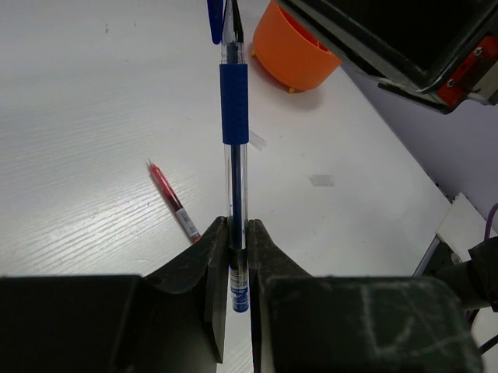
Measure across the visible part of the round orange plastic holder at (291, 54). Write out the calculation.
Actual size ~ 13.6 cm
Opposite edges: (258, 25), (322, 83)
Size in the image = sqrt((322 - 258)**2 + (83 - 25)**2) = 86 px
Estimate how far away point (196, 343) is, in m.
0.059
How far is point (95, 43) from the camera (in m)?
0.363
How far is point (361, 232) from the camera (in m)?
0.435
